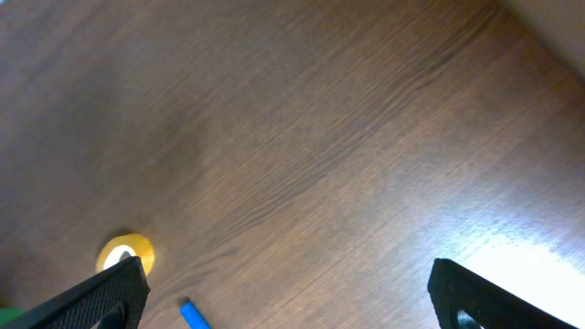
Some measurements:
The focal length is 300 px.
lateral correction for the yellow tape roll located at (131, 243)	left
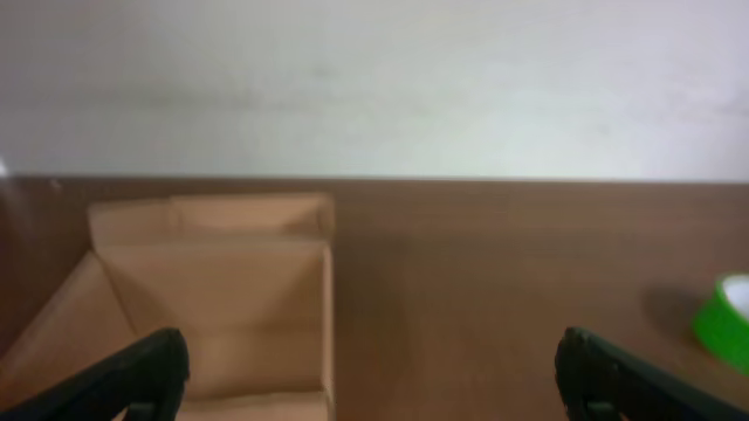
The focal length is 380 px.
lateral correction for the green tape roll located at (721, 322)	right
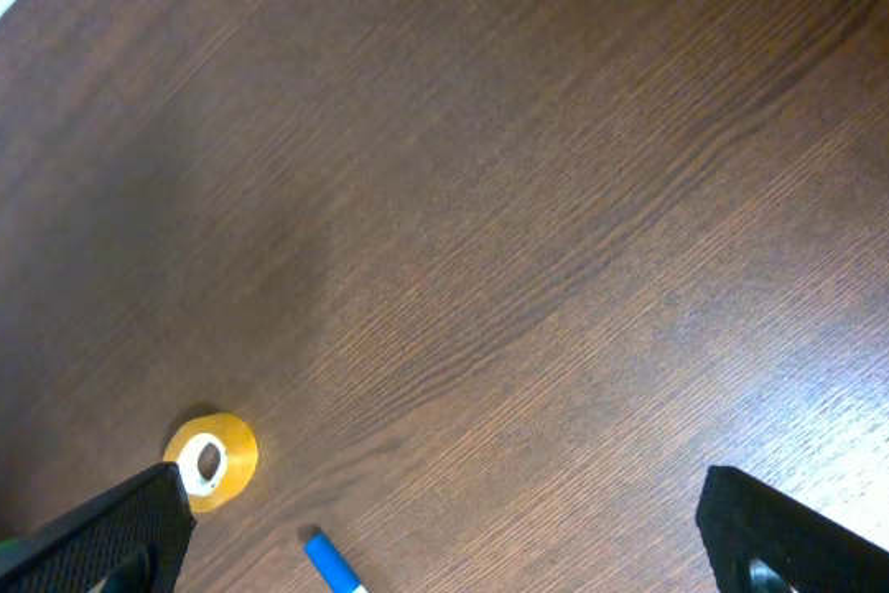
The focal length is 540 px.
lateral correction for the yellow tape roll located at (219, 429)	left
